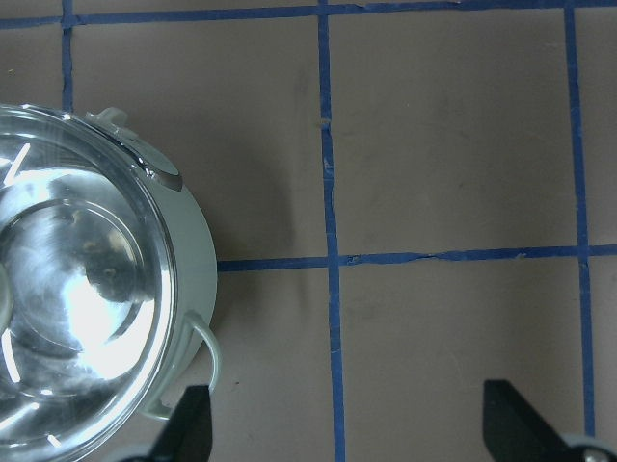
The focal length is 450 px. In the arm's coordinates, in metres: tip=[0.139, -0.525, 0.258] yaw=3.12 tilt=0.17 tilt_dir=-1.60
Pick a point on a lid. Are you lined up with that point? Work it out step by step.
Lid: pixel (87, 269)
Going straight down, the gripper lands at: (324, 315)
Gap right in the image: about -0.197 m
Gap up in the image: about 0.046 m
Image right, in the arm's axes = (cos(yaw), sin(yaw)) = (cos(3.12), sin(3.12)) = (-1.000, 0.022)
Image up, in the arm's axes = (-sin(yaw), cos(yaw)) = (-0.022, -1.000)
Move = gap right * image right + gap up * image up = -0.197 * (-1.000, 0.022) + 0.046 * (-0.022, -1.000) = (0.196, -0.050) m
New position = tip + move = (0.139, -0.525) + (0.196, -0.050) = (0.335, -0.575) m
Length of the move = sqrt(0.196^2 + (-0.050)^2) = 0.202 m
Lined up (within 0.02 m)? 0.202 >= 0.02, so no
